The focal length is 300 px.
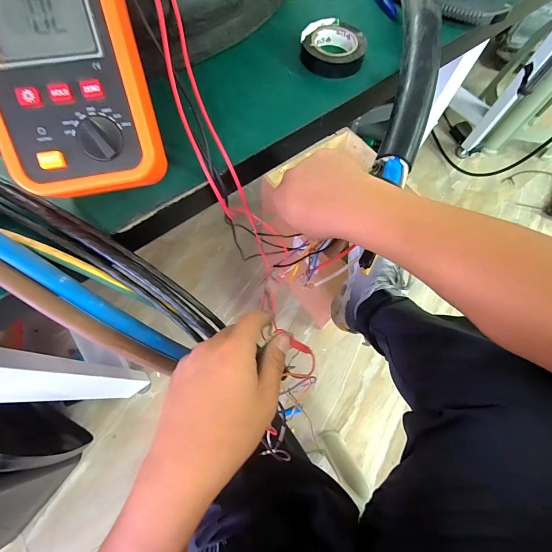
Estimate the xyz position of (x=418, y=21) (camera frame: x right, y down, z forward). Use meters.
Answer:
(0.158, -0.282, 0.329)

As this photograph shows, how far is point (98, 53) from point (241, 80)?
165mm

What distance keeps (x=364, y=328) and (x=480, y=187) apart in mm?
1288

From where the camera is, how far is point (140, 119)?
21.1 centimetres

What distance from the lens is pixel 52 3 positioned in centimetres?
19.1

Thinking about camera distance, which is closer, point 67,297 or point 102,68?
point 102,68

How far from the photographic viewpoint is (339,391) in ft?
3.338

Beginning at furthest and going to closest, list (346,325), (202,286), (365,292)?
(202,286) > (346,325) > (365,292)

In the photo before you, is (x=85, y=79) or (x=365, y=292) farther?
(x=365, y=292)

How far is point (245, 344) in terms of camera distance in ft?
0.690

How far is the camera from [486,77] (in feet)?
5.492

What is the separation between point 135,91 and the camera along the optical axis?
0.207 metres

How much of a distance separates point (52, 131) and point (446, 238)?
11.11 inches

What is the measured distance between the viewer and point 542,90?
4.018 ft

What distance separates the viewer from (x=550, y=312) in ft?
0.607

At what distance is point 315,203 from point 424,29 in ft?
0.806

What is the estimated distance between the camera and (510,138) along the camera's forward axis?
1.400m

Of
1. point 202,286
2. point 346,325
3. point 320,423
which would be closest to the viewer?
point 346,325

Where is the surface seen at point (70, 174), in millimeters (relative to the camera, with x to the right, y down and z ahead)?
(-147, -73, 212)

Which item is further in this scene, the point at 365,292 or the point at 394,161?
the point at 365,292

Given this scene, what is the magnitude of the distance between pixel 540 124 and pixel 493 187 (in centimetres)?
60.1

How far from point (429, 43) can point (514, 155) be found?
1.564 m

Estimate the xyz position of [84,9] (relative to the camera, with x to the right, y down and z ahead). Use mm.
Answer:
(-124, -173, 192)
